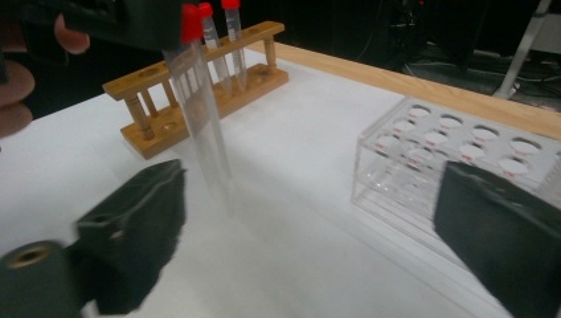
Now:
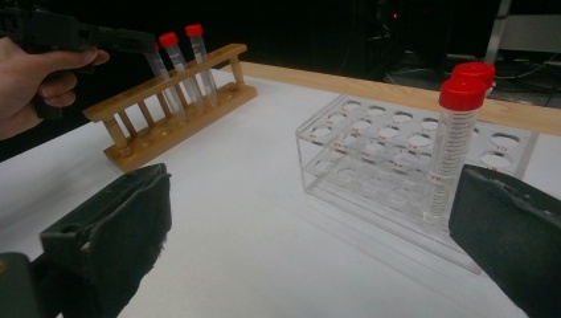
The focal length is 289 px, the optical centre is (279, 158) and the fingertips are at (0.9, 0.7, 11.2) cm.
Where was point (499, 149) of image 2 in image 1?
out of view
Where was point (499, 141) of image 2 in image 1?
out of view
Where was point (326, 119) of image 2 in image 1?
[391, 126]
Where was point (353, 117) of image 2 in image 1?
[424, 126]
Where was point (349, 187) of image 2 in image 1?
[410, 206]
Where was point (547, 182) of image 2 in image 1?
out of view
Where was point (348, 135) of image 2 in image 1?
[419, 148]
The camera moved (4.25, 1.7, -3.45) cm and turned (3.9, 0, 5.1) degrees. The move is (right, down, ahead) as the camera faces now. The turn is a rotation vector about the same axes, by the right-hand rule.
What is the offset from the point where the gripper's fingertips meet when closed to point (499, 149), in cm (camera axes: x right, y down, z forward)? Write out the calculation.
Same point in image 1: out of view, so can't triangulate
Estimated depth ~ 18.9 cm
Right of the camera = (x - centre x) * depth / focal length = (499 - 279) * 18.9 / 289 = 14.4 cm
Down from the camera = (y - centre y) * depth / focal length = (149 - 158) * 18.9 / 289 = -0.6 cm
From the fingertips = (right, down, depth) - fingertips = (14.4, -0.6, 18.9) - (0.9, 0.7, 11.2) = (13.5, -1.3, 7.7) cm
Between the fingers? no
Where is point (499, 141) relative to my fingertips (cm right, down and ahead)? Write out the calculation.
Same point in image 1: out of view, so can't triangulate
Estimated depth ~ 19.8 cm
Right of the camera = (x - centre x) * depth / focal length = (499 - 279) * 19.8 / 289 = 15.1 cm
Down from the camera = (y - centre y) * depth / focal length = (141 - 158) * 19.8 / 289 = -1.2 cm
From the fingertips = (right, down, depth) - fingertips = (15.1, -1.2, 19.8) - (0.9, 0.7, 11.2) = (14.2, -1.9, 8.6) cm
Between the fingers? no
